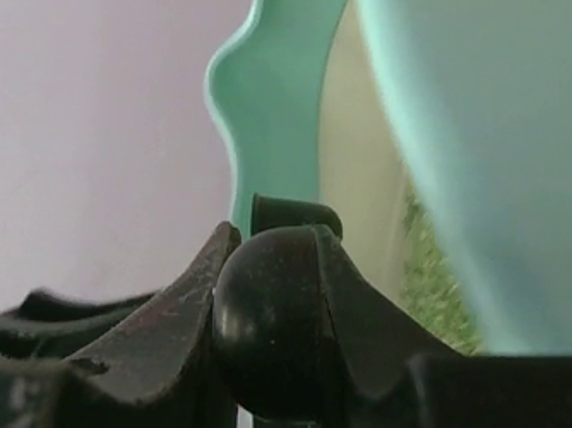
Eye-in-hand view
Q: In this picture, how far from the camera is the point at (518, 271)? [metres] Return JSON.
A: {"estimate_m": 0.148}
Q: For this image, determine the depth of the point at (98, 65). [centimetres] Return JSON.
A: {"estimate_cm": 73.8}
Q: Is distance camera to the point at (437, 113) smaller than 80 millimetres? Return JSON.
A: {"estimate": false}
